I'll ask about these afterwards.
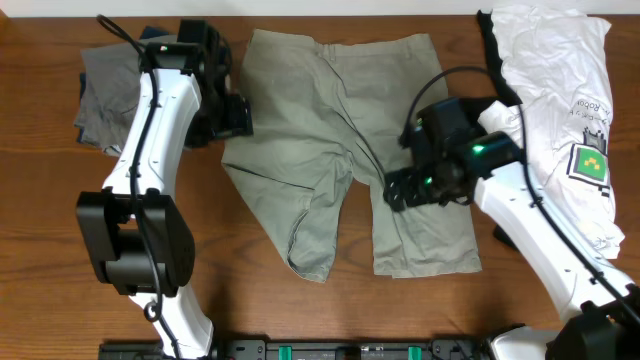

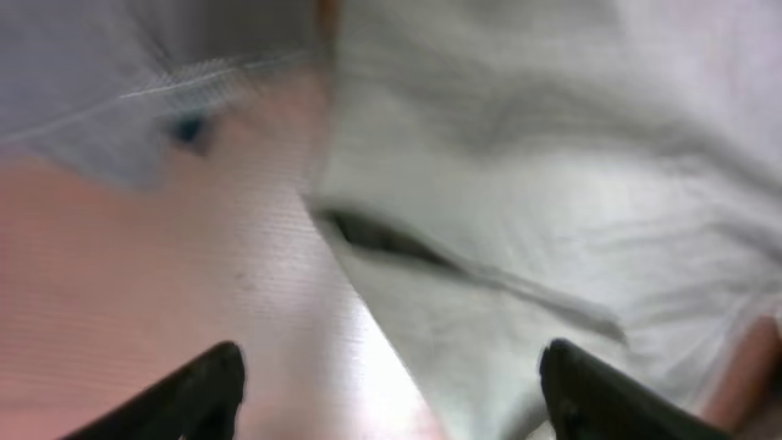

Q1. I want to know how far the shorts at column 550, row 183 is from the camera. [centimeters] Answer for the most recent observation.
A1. 21.4

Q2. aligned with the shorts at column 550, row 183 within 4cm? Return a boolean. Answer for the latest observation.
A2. false

